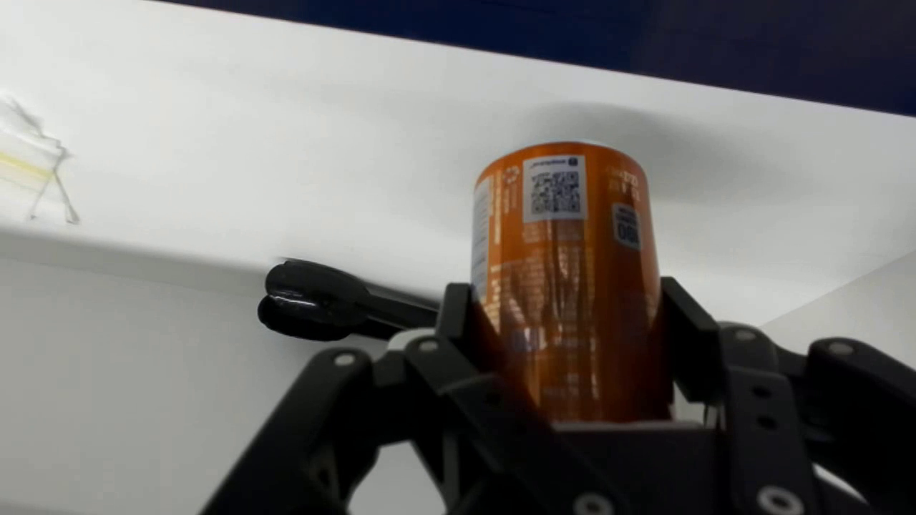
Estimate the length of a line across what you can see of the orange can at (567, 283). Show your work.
True size ≈ 5.2 cm
Edge pixels: (473, 291), (658, 276)
Size in pixels = √((658 − 473)² + (291 − 276)²) = 186 px
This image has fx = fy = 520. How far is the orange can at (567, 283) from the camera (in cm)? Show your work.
Depth = focal length × true size ÷ size in pixels = 520 × 5.2 ÷ 186 = 14.5 cm
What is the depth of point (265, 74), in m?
0.19
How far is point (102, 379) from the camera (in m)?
0.41
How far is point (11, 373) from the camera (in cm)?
41.1
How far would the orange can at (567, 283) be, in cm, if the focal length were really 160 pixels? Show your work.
Depth = focal length × true size ÷ size in pixels = 160 × 5.2 ÷ 186 = 4.5 cm
